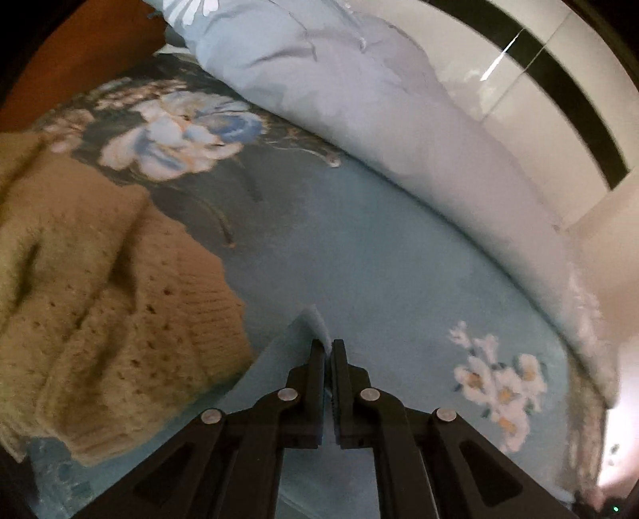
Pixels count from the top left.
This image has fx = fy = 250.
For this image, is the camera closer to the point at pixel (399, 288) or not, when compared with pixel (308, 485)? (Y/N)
N

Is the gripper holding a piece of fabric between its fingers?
Yes, the gripper is pinching a piece of fabric.

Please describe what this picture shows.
A black two-fingered gripper is pinching a fold of blue floral fabric, with a tan knitted garment lying to the left and a pale, puffy piece of bedding-like fabric behind.

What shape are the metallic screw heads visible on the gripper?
The screw heads are round.

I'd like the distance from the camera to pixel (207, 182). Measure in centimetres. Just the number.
21.5

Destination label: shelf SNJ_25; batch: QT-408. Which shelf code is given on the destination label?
The shelf code given is SNJ_25.

